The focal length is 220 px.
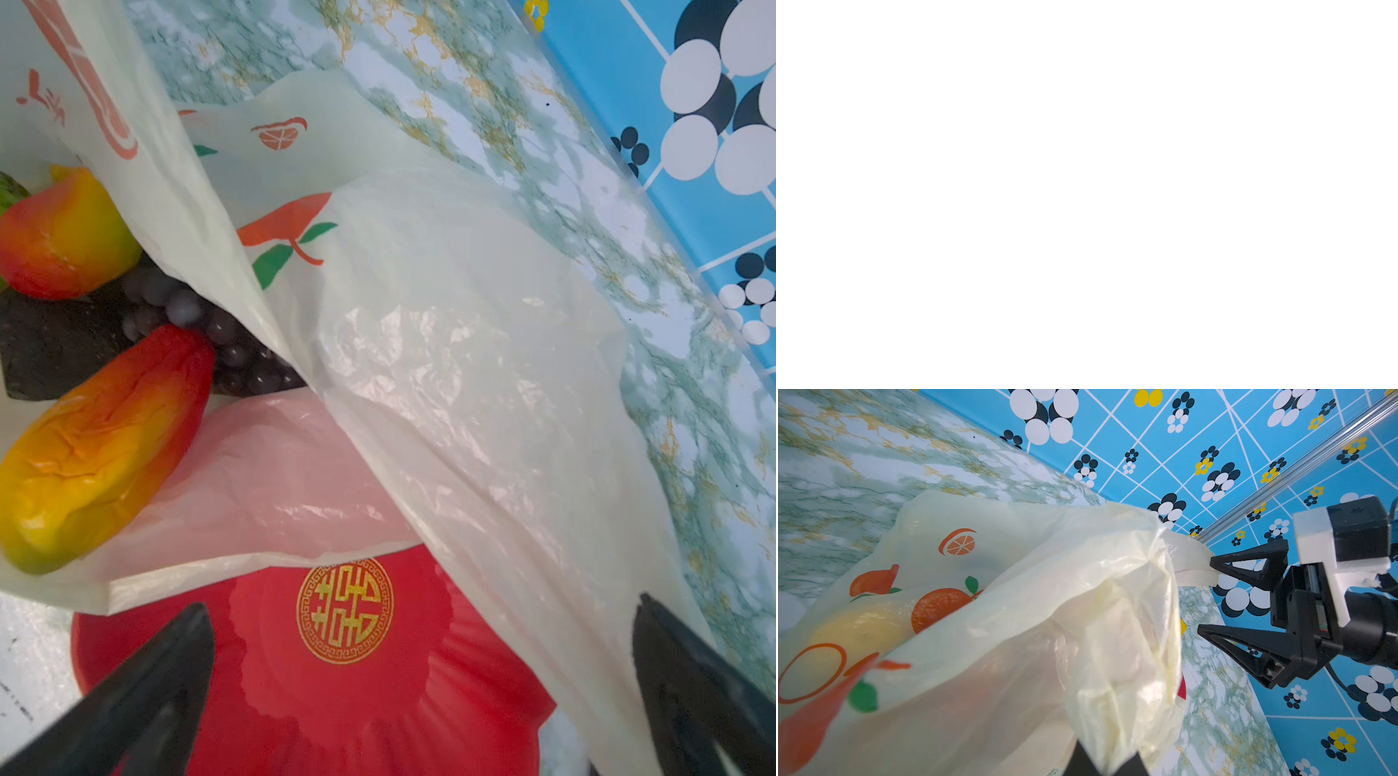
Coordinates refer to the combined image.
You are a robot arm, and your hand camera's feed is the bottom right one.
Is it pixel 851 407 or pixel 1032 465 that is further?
pixel 1032 465

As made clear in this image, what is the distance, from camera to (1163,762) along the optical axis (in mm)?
356

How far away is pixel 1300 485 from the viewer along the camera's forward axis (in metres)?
0.646

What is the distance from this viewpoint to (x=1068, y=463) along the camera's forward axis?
22.71 inches

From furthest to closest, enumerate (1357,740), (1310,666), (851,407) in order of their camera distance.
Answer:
(1357,740) → (851,407) → (1310,666)

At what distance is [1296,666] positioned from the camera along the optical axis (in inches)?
6.57

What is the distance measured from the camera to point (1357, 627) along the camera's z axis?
17.0 centimetres

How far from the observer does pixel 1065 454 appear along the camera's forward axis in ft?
1.820

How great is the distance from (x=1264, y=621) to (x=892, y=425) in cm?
98.9

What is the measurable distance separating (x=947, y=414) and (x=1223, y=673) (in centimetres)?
82.6

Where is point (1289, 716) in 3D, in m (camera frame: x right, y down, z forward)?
(0.565, 0.349, 0.602)

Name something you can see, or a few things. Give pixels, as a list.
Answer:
- plastic bag (1013, 623)

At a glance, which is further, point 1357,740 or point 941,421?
point 1357,740

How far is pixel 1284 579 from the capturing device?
0.240 metres

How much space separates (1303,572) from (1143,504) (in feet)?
1.820

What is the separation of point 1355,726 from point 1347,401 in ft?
2.534

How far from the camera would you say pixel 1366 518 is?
126 millimetres

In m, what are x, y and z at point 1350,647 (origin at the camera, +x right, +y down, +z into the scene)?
(0.226, 0.053, 0.176)
